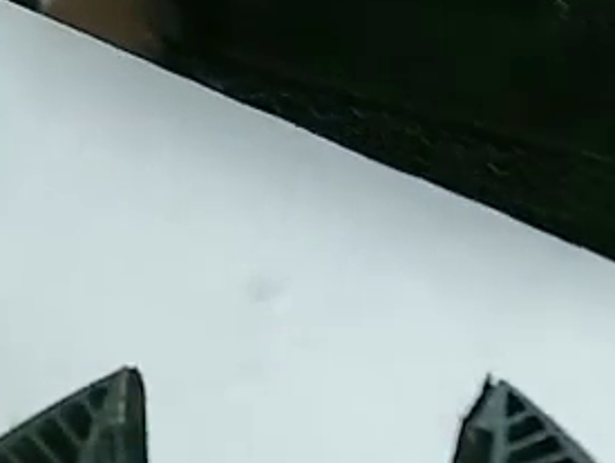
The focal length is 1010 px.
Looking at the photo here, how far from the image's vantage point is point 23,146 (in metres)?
0.447

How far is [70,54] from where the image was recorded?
489 millimetres

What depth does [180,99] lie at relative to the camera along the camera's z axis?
0.485 m

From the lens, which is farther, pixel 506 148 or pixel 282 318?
pixel 506 148

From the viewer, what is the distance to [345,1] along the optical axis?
2.008 ft

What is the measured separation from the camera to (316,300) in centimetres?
42.7

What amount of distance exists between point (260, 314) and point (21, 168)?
127 millimetres

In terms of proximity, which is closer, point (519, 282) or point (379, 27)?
point (519, 282)

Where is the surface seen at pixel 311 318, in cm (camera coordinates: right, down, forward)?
(0.2, 3.6, 42.0)

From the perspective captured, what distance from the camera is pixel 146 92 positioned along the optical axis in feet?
1.588

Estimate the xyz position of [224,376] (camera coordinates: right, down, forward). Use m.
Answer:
(-0.032, 0.057, 0.393)

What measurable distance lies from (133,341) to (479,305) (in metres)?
0.151

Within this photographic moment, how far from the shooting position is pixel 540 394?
420 millimetres

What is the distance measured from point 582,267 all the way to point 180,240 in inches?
7.18

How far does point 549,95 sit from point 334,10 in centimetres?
13.7

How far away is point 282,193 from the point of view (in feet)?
1.514

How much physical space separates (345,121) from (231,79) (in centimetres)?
9.2

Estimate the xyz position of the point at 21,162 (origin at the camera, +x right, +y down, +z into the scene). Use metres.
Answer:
(-0.128, -0.031, 0.441)

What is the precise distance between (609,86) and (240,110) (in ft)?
0.735

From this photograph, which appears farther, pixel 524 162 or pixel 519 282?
pixel 524 162

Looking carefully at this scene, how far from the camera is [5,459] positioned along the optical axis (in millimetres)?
112
